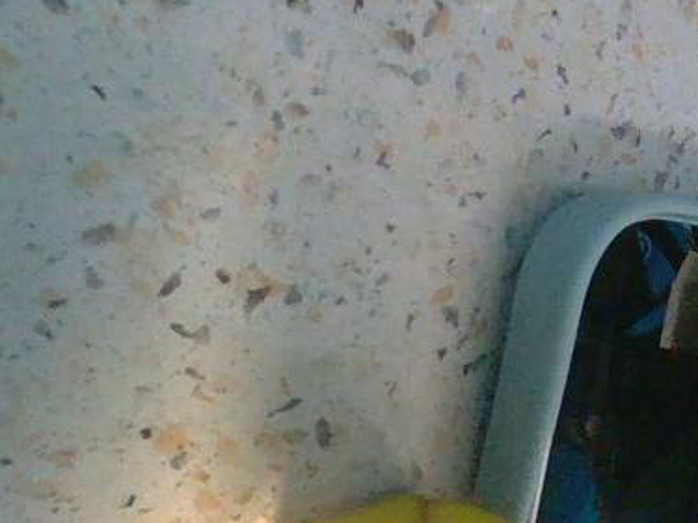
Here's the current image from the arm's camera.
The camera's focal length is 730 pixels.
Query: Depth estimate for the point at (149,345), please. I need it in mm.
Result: 73 millimeters
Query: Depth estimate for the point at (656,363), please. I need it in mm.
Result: 97 millimeters
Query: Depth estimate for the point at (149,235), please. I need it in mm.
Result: 71 millimeters
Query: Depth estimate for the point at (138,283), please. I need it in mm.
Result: 71 millimeters
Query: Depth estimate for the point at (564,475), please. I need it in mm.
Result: 93 millimeters
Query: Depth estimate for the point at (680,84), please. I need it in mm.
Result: 102 millimeters
